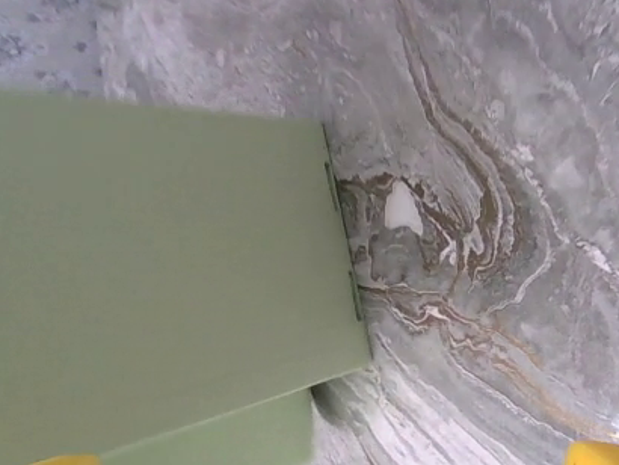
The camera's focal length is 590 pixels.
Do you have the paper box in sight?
Yes
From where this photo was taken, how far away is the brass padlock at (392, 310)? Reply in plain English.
I'd need a view that shows the brass padlock, and this one doesn't.
